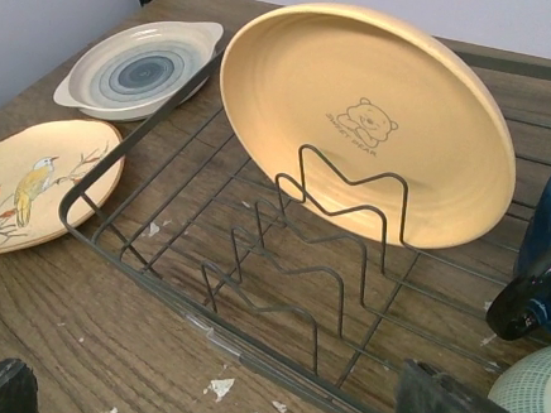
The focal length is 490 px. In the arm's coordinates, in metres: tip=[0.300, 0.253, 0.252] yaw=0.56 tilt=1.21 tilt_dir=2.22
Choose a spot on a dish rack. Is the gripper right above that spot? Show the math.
Dish rack: pixel (316, 306)
Where the gripper would land: below the picture
Error right in the picture ~ 0.025 m
Error up in the picture ~ 0.162 m
Picture right, in the arm's axes = (cos(yaw), sin(yaw)) = (cos(0.56), sin(0.56)) = (0.847, 0.531)
Picture up, in the arm's axes = (-sin(yaw), cos(yaw)) = (-0.531, 0.847)
Move = error right * picture right + error up * picture up = 0.025 * (0.847, 0.531) + 0.162 * (-0.531, 0.847) = (-0.065, 0.150) m
Target = tip + move = (0.300, 0.253) + (-0.065, 0.150) = (0.235, 0.403) m
Length of the move = sqrt((-0.065)**2 + 0.150**2) = 0.163 m
Lined up (within 0.02 m)? 0.163 >= 0.02, so no
